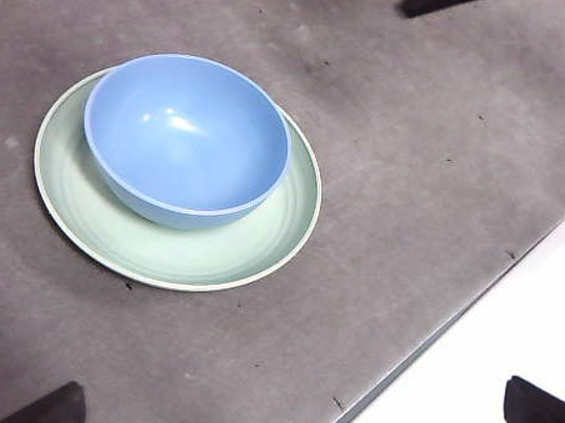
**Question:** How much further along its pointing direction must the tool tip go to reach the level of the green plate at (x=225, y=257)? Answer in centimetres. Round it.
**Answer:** 27 centimeters

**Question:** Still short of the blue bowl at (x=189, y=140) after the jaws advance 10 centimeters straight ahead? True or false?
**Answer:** true

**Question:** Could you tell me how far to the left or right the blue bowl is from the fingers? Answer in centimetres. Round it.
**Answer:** 8 centimeters left

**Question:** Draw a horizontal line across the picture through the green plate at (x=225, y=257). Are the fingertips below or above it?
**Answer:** below

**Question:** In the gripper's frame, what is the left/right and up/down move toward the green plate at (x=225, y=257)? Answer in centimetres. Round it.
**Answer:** 5 centimeters left and 7 centimeters down

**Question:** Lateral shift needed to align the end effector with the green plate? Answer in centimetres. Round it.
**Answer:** 5 centimeters left

